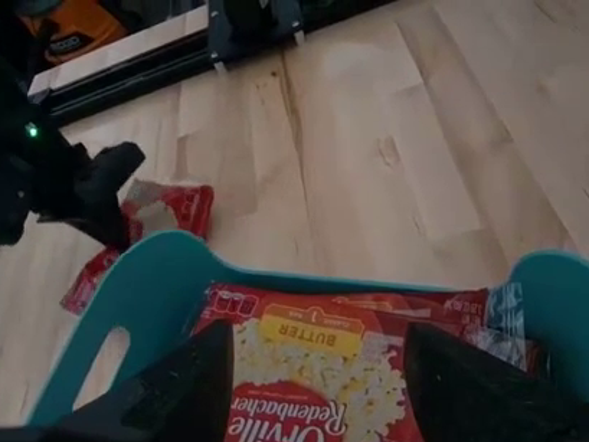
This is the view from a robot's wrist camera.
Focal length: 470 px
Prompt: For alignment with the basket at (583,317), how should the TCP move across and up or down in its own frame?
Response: The gripper should go 12.3 cm right and 3.7 cm down.

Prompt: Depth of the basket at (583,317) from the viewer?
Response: The camera is 20.6 cm from the basket.

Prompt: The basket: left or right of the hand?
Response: My answer: right.

